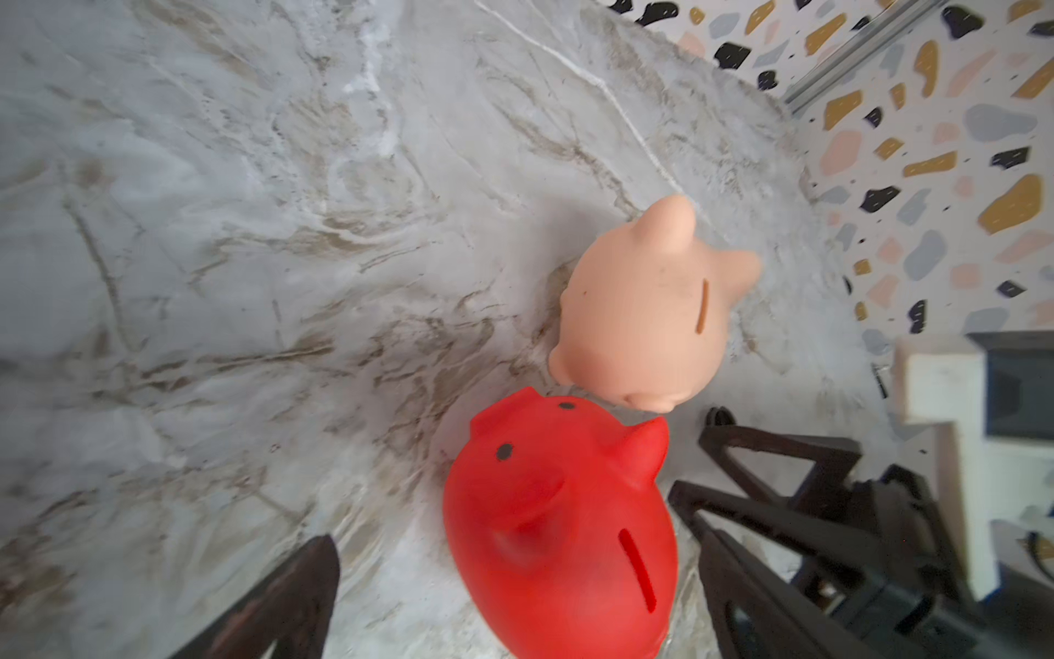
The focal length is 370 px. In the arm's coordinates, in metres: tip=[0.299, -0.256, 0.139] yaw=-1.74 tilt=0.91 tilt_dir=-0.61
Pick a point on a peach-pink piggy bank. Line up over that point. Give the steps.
Peach-pink piggy bank: at (653, 291)
Going straight down, the gripper lands at: (410, 512)
Offset right in the picture ~ 0.099 m
Offset up in the picture ~ 0.104 m
Picture right, in the arm's axes = (cos(yaw), sin(yaw)) = (cos(-1.74), sin(-1.74)) = (-0.168, -0.986)
Picture up, in the arm's axes = (-sin(yaw), cos(yaw)) = (0.986, -0.168)
Move = offset right * picture right + offset up * picture up = 0.099 * (-0.168, -0.986) + 0.104 * (0.986, -0.168) = (0.086, -0.115) m
New position = tip + move = (0.299, -0.256) + (0.086, -0.115) = (0.385, -0.371) m
Distance to move = sqrt(0.086**2 + (-0.115)**2) = 0.144 m
Lined up to begin with (within 0.02 m)? 0.144 >= 0.02, so no
